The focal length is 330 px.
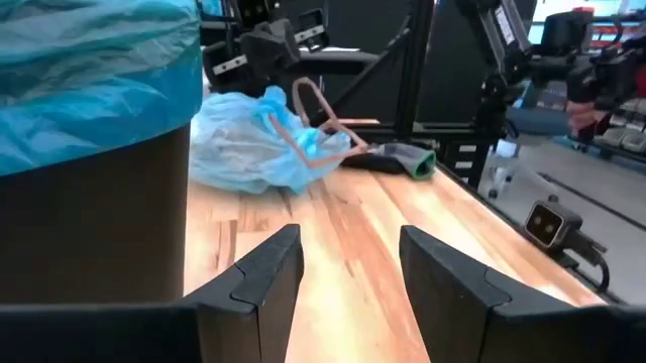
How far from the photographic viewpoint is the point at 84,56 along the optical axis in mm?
107

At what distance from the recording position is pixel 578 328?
41 millimetres

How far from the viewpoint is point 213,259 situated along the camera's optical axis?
341 mm

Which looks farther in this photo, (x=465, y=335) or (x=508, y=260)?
(x=508, y=260)

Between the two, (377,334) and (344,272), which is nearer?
(377,334)

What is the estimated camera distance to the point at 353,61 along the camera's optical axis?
1.213m

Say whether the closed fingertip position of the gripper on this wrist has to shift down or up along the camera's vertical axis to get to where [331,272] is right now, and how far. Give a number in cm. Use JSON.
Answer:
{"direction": "down", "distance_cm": 7.1}

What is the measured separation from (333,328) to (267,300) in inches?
9.19

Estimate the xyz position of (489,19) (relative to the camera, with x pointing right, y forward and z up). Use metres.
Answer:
(0.351, 0.695, 0.354)

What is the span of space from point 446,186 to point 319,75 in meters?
0.837

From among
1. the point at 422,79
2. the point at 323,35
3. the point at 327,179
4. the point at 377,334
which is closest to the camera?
the point at 377,334

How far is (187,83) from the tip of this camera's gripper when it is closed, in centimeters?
9.6

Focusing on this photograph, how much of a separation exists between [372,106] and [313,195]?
501mm

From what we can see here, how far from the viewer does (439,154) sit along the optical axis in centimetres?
83.6

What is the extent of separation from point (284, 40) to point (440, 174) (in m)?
0.351

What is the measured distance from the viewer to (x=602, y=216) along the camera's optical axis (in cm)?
207.5

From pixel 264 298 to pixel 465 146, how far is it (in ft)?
2.858

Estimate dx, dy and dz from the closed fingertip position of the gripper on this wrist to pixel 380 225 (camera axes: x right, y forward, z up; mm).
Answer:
(60, 312, -34)

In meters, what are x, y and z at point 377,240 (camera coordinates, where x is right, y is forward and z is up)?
(0.061, 0.391, -0.067)

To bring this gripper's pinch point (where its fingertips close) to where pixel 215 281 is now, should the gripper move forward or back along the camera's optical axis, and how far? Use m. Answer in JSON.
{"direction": "back", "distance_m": 0.042}

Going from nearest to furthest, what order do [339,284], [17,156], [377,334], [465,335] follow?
[465,335] < [17,156] < [377,334] < [339,284]

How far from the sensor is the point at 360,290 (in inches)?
12.39

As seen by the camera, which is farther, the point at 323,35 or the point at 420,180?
the point at 420,180

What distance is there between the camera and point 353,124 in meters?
0.829

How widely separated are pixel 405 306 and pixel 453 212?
209 mm

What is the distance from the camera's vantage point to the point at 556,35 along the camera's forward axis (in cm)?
60.0

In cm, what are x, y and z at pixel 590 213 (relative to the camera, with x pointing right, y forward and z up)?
(173.0, 210.9, -18.7)
